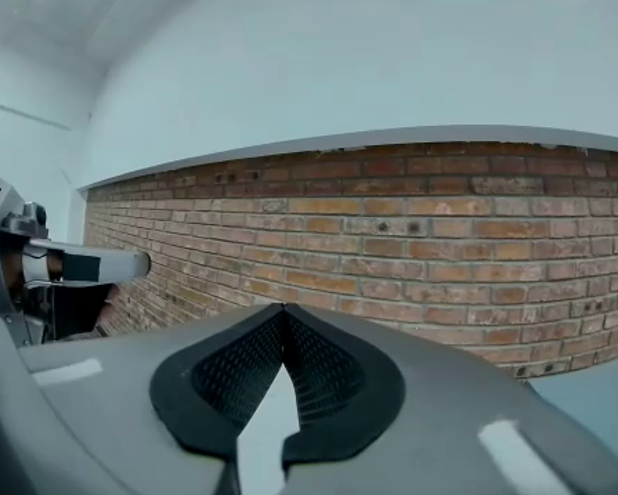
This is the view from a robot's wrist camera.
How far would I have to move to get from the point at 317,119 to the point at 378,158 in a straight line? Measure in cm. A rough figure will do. 21 cm
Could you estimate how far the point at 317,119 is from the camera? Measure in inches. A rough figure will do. 18 in
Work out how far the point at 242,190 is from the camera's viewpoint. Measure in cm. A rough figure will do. 72 cm
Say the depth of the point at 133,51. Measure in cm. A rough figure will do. 96 cm
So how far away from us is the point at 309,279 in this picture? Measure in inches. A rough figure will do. 25 in
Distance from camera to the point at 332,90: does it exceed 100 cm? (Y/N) N
